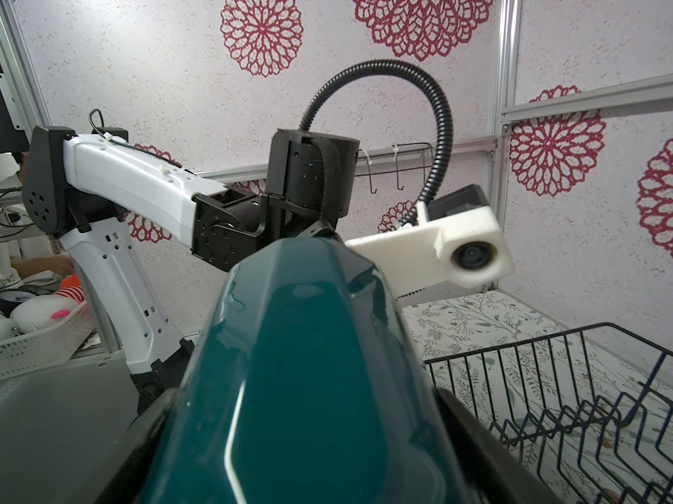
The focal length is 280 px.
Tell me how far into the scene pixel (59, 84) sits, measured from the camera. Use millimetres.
around 504 millimetres
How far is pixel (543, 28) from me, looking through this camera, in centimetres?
around 62.9 centimetres
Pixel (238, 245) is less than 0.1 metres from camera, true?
no
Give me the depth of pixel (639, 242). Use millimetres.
around 536 millimetres
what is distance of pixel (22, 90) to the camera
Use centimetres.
around 47.7 centimetres
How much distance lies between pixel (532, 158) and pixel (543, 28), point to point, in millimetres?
around 248 millimetres
